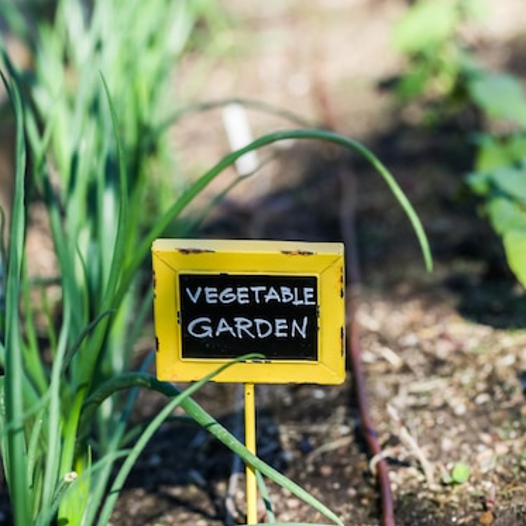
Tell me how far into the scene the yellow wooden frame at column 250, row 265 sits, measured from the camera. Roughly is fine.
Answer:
Depth: 875 millimetres.
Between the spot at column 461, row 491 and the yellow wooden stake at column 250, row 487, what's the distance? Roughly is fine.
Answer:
The distance is about 173 millimetres.
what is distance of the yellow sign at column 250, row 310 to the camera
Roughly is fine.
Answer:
I'd estimate 884 millimetres.
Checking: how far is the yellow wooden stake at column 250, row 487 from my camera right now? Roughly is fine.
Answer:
914 millimetres.
